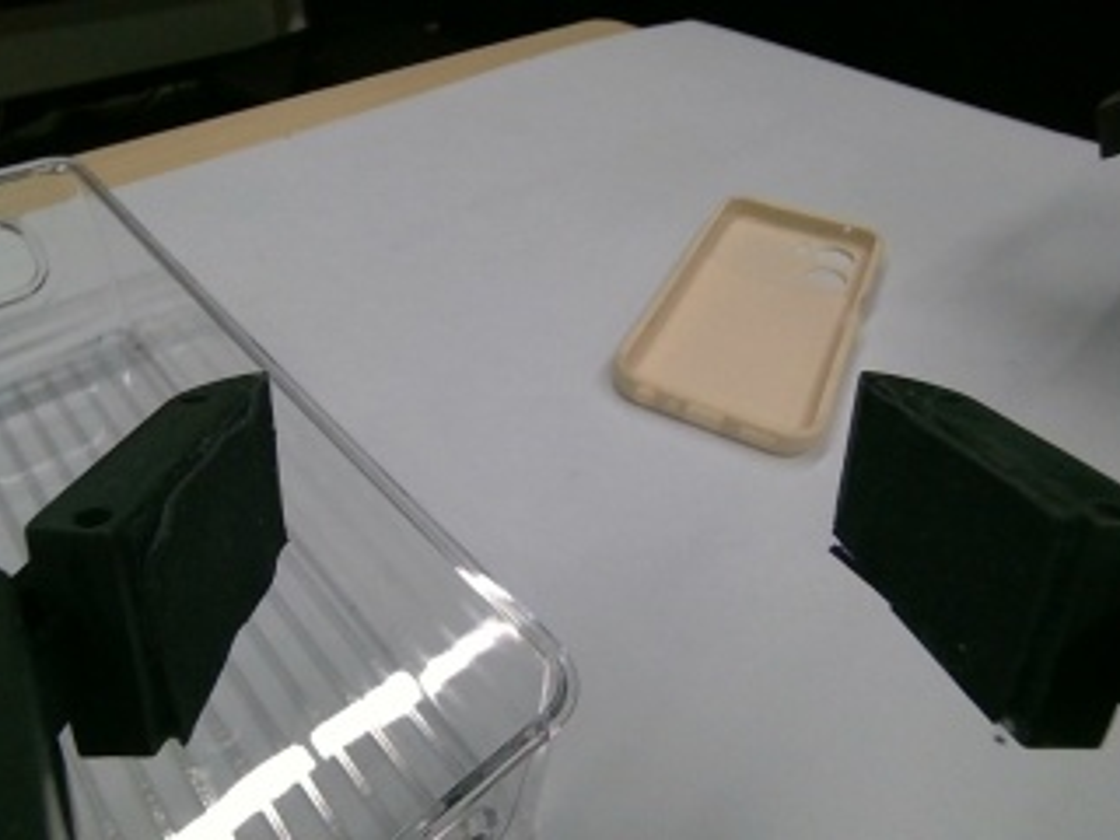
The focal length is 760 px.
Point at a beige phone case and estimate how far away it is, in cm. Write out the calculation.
Location: (733, 355)
Edges: (663, 288), (849, 350)
Size in pixels = √((849 - 663)² + (350 - 288)²) = 196 px
Actual size ≈ 8.1 cm
Depth = focal length · actual size / size in pixels = 760 · 8.1 / 196 = 31.4 cm
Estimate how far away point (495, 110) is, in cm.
48.8
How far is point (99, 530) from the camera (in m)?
0.066
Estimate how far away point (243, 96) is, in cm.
106.0
